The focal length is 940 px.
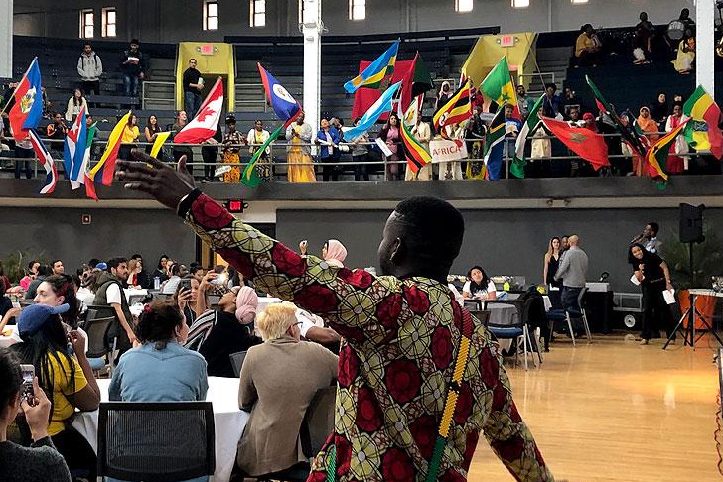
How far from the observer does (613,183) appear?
15.4m

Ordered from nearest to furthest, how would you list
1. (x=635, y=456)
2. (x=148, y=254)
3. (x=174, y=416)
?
(x=174, y=416) → (x=635, y=456) → (x=148, y=254)

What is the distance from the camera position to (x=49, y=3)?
1020 inches

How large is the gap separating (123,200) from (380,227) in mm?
5286

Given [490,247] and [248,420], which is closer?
[248,420]

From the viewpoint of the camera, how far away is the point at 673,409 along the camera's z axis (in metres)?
8.70

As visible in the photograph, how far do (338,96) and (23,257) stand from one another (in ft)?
26.6

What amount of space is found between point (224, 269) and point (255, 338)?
669 centimetres

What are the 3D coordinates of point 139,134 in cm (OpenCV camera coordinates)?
(-456, -219, 1901)

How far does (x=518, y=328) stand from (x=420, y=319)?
9.32 m

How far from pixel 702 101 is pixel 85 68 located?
13.7m

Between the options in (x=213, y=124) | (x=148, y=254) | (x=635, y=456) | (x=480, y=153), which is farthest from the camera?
(x=148, y=254)

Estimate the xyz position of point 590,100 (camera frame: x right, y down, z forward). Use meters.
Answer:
(4.63, -2.85, 19.20)

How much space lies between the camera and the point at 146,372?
4532mm

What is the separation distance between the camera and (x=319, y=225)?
1914cm

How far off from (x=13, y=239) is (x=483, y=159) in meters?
10.5

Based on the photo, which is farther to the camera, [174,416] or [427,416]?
[174,416]

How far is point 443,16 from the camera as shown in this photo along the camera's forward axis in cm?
2370

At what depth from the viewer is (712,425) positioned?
26.1 ft

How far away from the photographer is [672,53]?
19937 millimetres

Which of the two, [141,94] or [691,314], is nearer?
[691,314]

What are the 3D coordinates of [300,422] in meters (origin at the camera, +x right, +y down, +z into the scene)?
(-0.30, 0.91, 4.64)

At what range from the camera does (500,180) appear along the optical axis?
52.4ft
